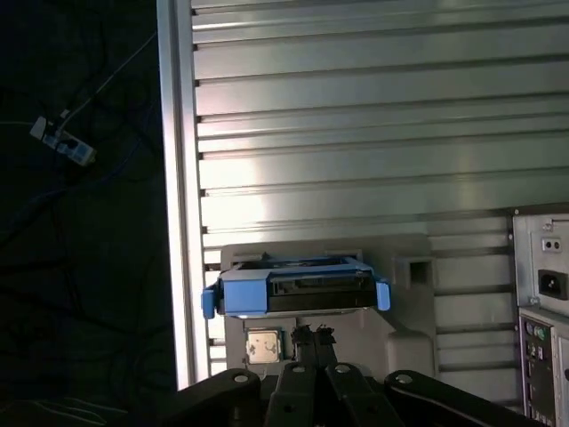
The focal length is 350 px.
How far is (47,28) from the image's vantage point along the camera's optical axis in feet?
3.95

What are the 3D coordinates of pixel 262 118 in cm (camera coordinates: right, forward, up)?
(-2.3, 37.4, 10.5)

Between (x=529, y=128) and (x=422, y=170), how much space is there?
120 millimetres

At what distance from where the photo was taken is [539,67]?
1.198ft

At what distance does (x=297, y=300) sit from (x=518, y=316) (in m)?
0.27

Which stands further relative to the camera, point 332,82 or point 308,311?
point 332,82

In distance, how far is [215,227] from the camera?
14.73 inches

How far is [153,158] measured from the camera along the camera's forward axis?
1192mm

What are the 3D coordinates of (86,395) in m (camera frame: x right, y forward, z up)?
(-0.677, 1.191, -0.608)

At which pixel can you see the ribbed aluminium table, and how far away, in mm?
(356, 133), 370 mm

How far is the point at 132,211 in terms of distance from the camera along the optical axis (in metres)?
1.19

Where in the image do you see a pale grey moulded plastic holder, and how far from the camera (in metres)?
[404,312], 0.361 metres

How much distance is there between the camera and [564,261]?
30.8 centimetres

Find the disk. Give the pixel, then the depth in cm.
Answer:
[298,293], 21.6 cm

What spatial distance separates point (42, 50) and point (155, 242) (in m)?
0.77

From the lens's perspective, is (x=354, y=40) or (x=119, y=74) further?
(x=119, y=74)

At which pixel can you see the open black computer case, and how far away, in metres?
[542,303], 0.335 metres

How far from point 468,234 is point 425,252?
0.05 meters

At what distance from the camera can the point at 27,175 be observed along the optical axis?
3.902 feet

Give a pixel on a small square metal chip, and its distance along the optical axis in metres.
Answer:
(260, 344), 0.350 metres

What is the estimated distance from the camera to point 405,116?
0.37 m

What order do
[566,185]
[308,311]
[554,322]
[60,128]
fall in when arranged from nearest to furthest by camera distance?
[308,311] → [554,322] → [566,185] → [60,128]
